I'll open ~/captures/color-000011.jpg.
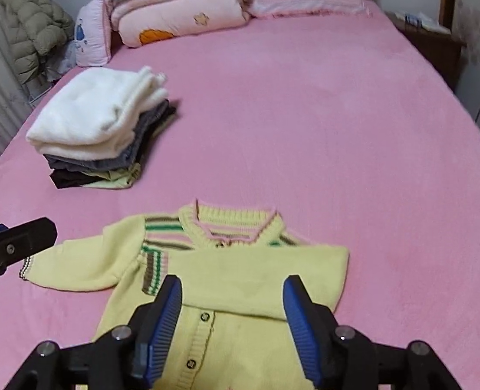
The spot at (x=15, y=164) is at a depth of 722 mm.
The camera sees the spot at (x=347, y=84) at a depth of 625 mm.
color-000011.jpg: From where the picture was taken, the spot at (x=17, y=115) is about 1479 mm away.
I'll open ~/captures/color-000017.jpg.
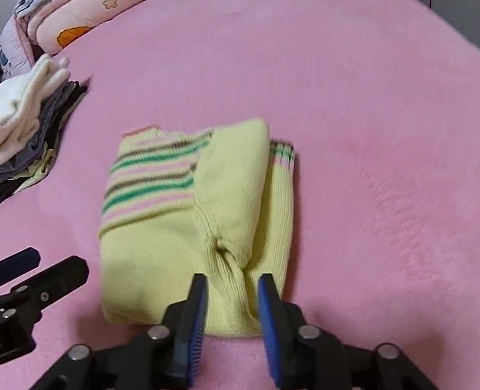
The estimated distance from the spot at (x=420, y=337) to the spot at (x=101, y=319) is 289 mm.
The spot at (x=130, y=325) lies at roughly 212 mm from the camera.
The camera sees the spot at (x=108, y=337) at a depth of 211 mm.
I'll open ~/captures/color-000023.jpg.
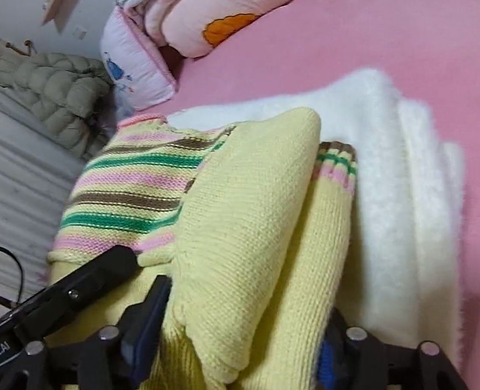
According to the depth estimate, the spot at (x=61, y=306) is 94 mm from the camera.
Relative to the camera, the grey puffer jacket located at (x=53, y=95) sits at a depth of 1082 mm.
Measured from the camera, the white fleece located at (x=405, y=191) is 106 mm away.
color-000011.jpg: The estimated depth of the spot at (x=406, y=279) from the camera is 303 mm.
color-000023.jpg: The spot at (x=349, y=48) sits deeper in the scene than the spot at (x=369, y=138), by 249 mm.
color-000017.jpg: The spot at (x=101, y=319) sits 224 mm from the camera.
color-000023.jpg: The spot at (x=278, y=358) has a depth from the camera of 74 mm.
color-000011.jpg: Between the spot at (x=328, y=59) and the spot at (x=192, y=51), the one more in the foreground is the spot at (x=328, y=59).
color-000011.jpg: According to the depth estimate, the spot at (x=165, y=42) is 1082 mm from the camera.
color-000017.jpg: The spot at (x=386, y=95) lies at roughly 260 mm from the camera.
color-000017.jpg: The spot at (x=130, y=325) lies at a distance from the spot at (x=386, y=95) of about 364 mm.
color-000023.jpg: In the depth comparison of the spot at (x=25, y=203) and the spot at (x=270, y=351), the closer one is the spot at (x=270, y=351).
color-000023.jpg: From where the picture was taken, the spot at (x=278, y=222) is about 96 mm away.
